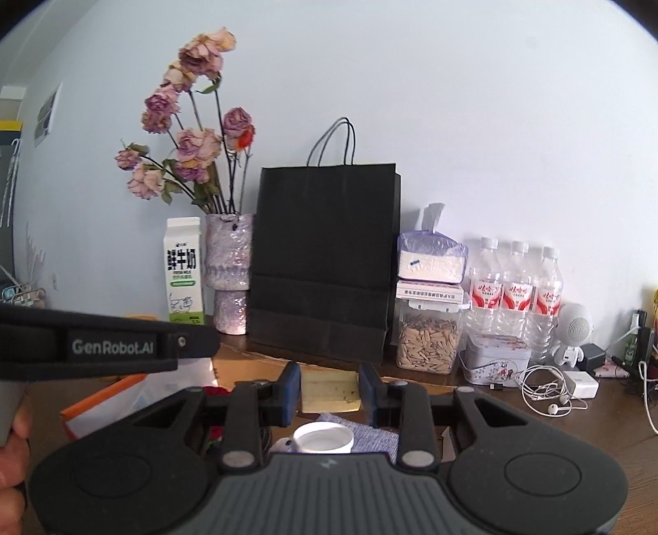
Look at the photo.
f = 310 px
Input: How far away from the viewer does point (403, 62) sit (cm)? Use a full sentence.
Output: The distance between the lens and point (403, 62) is 47.8 centimetres.
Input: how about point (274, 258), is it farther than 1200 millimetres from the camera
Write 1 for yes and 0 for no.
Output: 0
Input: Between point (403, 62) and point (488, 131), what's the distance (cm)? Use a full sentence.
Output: Measured point to point, point (403, 62) and point (488, 131) are 22.6 centimetres apart.
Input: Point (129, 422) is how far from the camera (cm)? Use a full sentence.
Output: In this image, the depth of point (129, 422) is roughly 6.1 centimetres.
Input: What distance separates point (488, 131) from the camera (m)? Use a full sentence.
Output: Looking through the camera, point (488, 131) is about 0.461 metres away.
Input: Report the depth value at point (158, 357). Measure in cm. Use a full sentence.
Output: From where the picture was taken, point (158, 357) is about 9.6 centimetres away.
